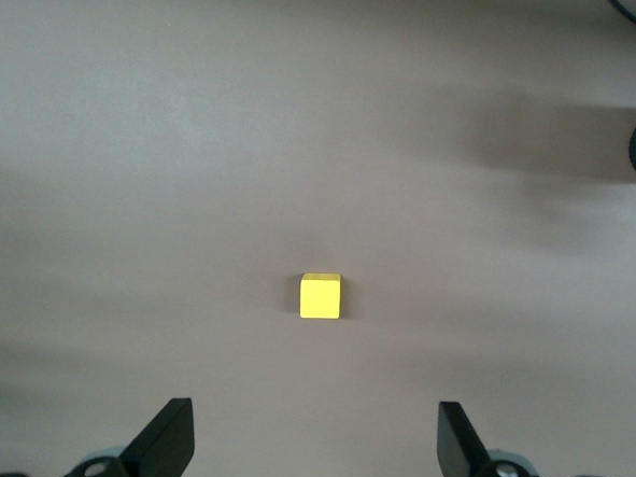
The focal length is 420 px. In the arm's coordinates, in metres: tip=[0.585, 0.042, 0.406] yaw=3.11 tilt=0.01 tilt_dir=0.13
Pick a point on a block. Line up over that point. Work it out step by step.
Block: at (319, 297)
Spot straight below the gripper: (339, 268)
Error right in the picture: about -0.025 m
Error up in the picture: about -0.030 m
Picture right, in the arm's axes = (cos(yaw), sin(yaw)) = (cos(3.11), sin(3.11)) = (-1.000, 0.032)
Picture up, in the arm's axes = (-sin(yaw), cos(yaw)) = (-0.032, -1.000)
Move = error right * picture right + error up * picture up = -0.025 * (-1.000, 0.032) + (-0.030) * (-0.032, -1.000) = (0.026, 0.029) m
Target = tip + move = (0.585, 0.042) + (0.026, 0.029) = (0.611, 0.071) m
Length of the move = sqrt(0.026^2 + 0.029^2) = 0.039 m
Lined up before the move (within 0.02 m)? 0.039 >= 0.02, so no
